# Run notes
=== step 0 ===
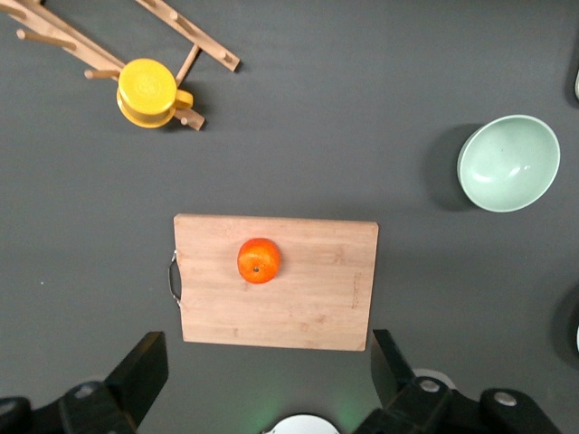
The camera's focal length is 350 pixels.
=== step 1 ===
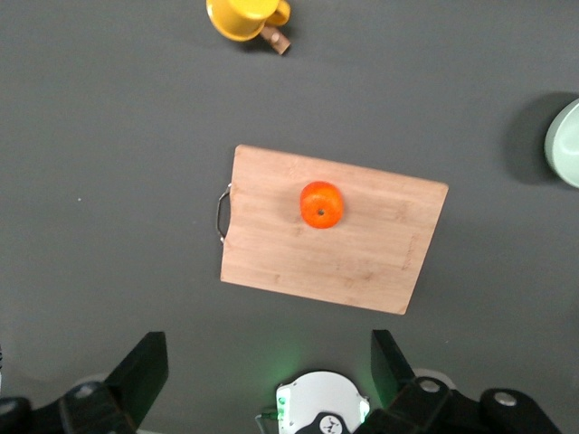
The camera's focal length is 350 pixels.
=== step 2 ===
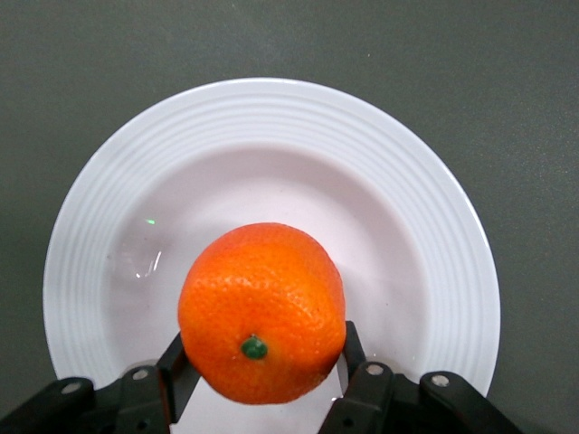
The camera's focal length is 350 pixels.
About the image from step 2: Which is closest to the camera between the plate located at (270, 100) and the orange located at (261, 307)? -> the orange
